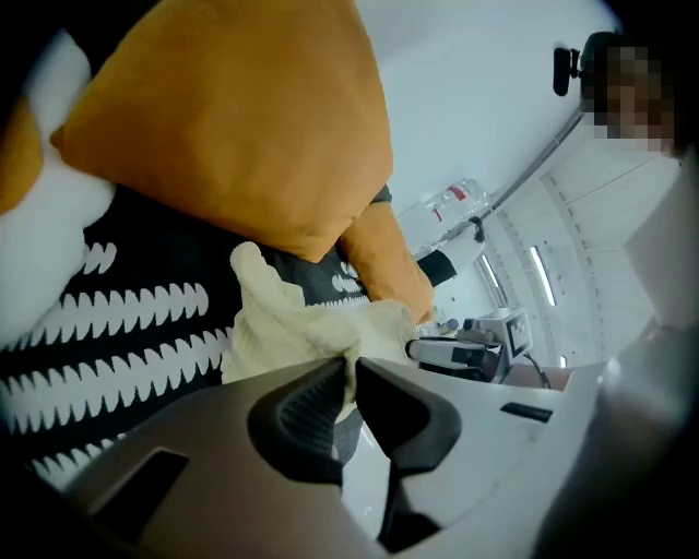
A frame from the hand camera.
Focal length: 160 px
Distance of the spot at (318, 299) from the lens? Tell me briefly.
Estimated at 346 mm.
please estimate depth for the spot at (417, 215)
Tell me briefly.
Maybe 1152 mm.
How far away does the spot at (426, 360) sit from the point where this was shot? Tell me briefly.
179 mm from the camera.
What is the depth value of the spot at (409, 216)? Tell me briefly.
1180 mm from the camera.
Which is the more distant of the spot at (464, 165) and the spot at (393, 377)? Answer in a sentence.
The more distant is the spot at (464, 165).
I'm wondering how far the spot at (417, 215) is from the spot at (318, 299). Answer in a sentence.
It's about 1125 mm.
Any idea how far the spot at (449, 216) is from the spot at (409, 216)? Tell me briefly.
338 mm or so.
